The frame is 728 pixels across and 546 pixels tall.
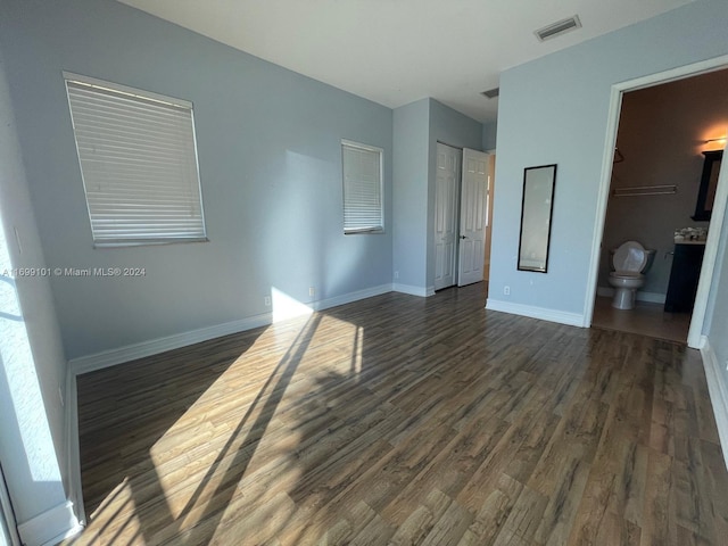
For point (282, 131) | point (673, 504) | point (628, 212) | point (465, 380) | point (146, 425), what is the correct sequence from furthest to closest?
point (628, 212), point (282, 131), point (465, 380), point (146, 425), point (673, 504)

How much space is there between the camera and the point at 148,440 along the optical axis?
5.67 feet

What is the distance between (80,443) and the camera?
1.71m

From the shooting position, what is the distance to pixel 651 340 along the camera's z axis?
2965 millimetres

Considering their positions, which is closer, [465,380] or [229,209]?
[465,380]

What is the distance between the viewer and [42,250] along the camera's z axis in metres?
2.19

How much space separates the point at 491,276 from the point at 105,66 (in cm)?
445

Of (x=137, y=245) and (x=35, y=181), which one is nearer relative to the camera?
(x=35, y=181)

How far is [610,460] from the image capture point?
154cm

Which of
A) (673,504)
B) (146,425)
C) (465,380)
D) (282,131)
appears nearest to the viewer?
(673,504)

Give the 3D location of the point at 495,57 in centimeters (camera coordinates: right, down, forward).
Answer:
(142, -233, 323)

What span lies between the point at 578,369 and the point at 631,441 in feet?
2.81

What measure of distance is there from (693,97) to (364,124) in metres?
4.16

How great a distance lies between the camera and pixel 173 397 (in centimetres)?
214

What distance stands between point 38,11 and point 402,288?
4.67 meters

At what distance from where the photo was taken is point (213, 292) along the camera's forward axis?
3131 mm

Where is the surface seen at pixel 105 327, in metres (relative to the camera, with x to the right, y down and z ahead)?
(-2.20, 0.46, 2.54)

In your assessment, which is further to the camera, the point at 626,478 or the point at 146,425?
the point at 146,425

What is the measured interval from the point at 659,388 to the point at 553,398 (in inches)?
32.7

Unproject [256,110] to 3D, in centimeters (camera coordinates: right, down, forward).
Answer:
(-116, -175, 324)

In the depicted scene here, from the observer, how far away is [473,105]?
4.58 meters

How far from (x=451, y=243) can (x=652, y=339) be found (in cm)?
285

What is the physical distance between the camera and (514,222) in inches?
147
